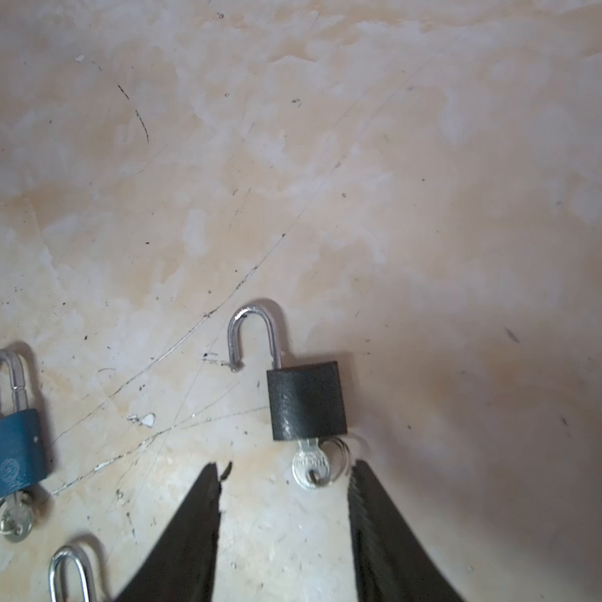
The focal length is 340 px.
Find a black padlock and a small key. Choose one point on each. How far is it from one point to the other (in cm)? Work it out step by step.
Black padlock: at (306, 402), depth ≈ 14.2 cm
Small key: at (309, 465), depth ≈ 14.7 cm
Offset in the image plane ≈ 2.7 cm
Depth offset = 14.7 − 14.2 = 0.5 cm
Straight-line distance = √(offset in the image plane² + depth offset²) = √(2.7² + 0.5²) = 2.7 cm
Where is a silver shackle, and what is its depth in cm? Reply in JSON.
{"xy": [5, 356], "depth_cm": 18.4}
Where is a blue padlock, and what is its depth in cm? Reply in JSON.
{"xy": [5, 446], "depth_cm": 16.8}
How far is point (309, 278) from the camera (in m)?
0.16
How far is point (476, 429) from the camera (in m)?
0.14
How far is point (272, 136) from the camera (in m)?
0.18
